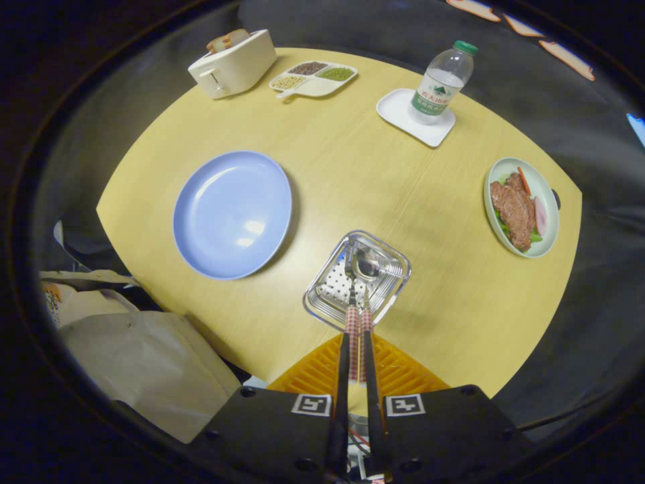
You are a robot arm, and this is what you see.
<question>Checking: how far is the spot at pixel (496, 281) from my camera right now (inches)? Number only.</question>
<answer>10.6</answer>
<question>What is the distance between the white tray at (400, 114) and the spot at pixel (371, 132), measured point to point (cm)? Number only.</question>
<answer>7.7</answer>
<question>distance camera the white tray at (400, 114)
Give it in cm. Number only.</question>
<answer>31.7</answer>
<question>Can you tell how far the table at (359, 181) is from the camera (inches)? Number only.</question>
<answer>12.4</answer>
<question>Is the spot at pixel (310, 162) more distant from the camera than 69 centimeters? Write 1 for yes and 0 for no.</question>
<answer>0</answer>
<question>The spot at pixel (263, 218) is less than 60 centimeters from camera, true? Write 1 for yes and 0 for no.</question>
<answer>1</answer>
